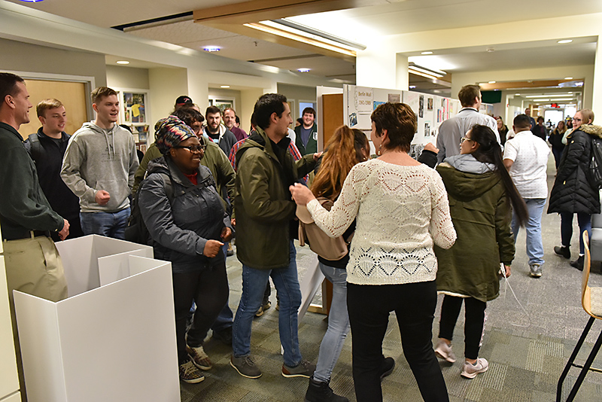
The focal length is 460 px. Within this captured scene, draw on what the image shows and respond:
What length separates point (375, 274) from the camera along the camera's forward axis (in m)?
1.69

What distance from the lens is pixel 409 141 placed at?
178 centimetres

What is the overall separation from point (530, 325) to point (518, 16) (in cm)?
428

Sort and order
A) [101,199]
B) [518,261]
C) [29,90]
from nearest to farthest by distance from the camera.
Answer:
[101,199], [518,261], [29,90]

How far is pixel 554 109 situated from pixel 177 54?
41.2 m

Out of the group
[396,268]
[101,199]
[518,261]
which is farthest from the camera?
[518,261]

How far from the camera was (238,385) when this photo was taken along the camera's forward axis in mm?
2549

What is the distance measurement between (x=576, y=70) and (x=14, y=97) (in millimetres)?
12906

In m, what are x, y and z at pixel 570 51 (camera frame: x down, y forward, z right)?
(-2.87, 8.80, 5.17)

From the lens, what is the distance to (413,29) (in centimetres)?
657

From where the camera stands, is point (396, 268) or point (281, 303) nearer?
point (396, 268)

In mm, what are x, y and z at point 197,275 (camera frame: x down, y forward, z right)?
(400, 2445, -553)

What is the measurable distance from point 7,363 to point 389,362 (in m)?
1.91

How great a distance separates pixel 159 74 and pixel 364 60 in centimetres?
380

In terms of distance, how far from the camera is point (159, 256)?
7.88 ft

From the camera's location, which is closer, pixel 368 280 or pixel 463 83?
pixel 368 280

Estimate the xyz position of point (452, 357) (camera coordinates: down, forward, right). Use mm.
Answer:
(936, 2742, 909)

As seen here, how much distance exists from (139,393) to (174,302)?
565 mm

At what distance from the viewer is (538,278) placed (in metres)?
4.25

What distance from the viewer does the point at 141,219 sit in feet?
7.88

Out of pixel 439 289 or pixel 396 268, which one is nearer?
pixel 396 268

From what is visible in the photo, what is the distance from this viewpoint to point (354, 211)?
1.76m

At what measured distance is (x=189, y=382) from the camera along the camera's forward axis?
2.57m
